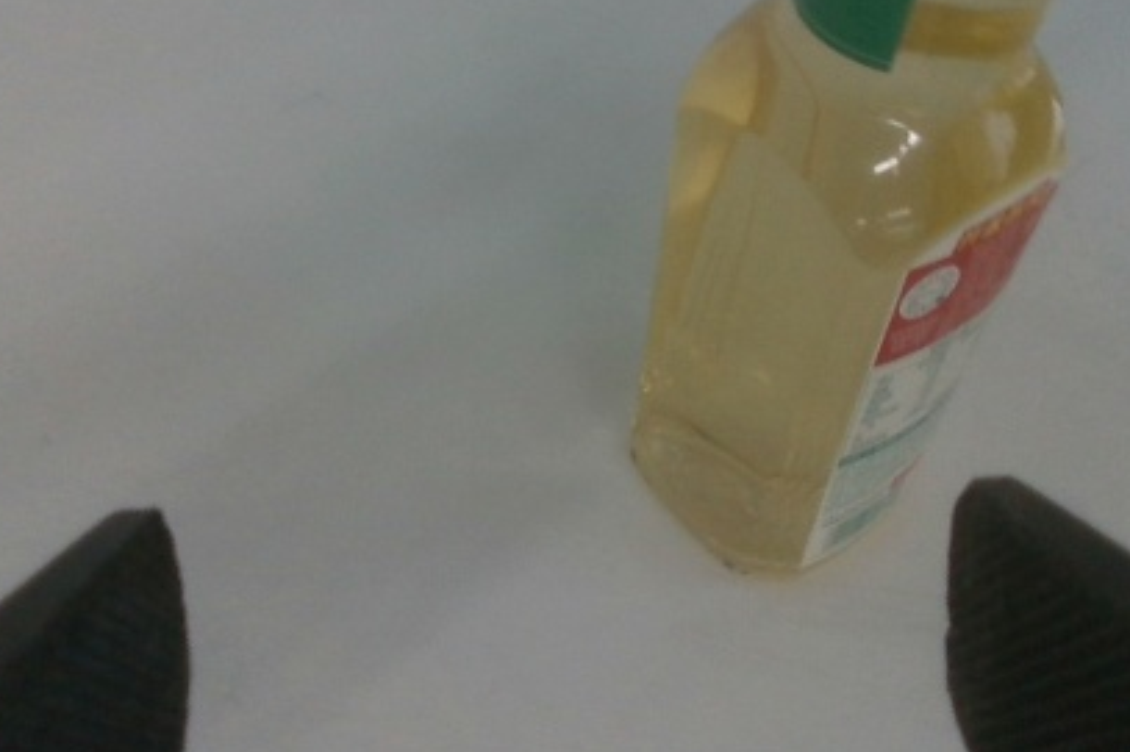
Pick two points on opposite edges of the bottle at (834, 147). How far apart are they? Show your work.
Real size: about 6.7 cm
Edges: (677, 116), (1050, 191)
Apparent size = sqrt((1050 - 677)^2 + (191 - 116)^2) = 380 px
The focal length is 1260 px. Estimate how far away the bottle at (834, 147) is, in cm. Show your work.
Distance = focal length * real size / apparent size = 1260 * 6.7 / 380 = 22.2 cm
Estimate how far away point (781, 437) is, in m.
0.26
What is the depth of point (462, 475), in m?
0.32
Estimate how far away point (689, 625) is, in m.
0.29
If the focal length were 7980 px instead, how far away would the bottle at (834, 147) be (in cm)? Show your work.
Distance = focal length * real size / apparent size = 7980 * 6.7 / 380 = 140.7 cm
